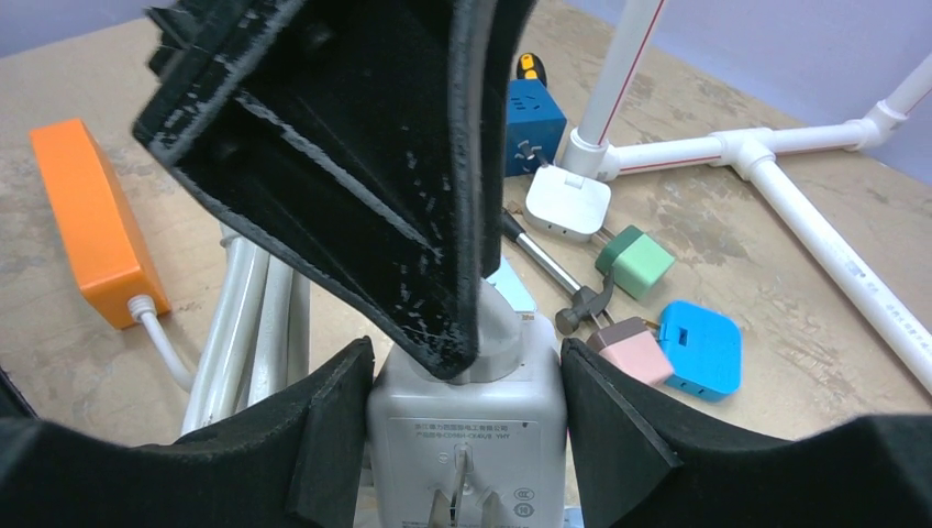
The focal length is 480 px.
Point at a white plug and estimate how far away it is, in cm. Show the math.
Position in the image: (567, 198)
Opposite edges: (529, 191), (604, 216)
Span in pixels = √((604 − 529)² + (216 − 191)²) = 79 px
Real span ≈ 6.4 cm
Distance from the camera = focal length × real span / span in pixels = 480 × 6.4 / 79 = 38.9 cm
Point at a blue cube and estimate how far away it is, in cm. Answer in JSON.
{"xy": [535, 120], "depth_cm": 38.3}
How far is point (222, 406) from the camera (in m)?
0.13
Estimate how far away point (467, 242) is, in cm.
9.7
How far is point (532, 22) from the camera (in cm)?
60.5
